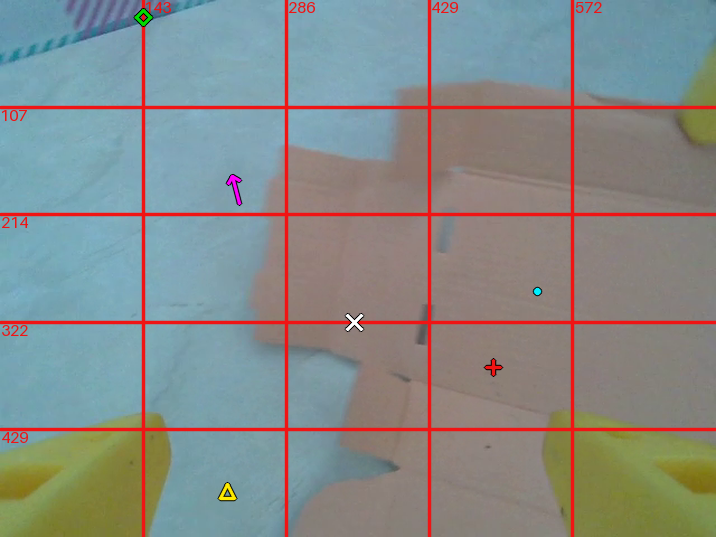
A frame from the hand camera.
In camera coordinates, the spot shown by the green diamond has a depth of 378 mm.
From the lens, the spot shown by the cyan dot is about 195 mm away.
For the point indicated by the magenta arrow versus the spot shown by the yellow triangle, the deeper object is the point indicated by the magenta arrow.
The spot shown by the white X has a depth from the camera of 222 mm.
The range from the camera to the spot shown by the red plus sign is 206 mm.
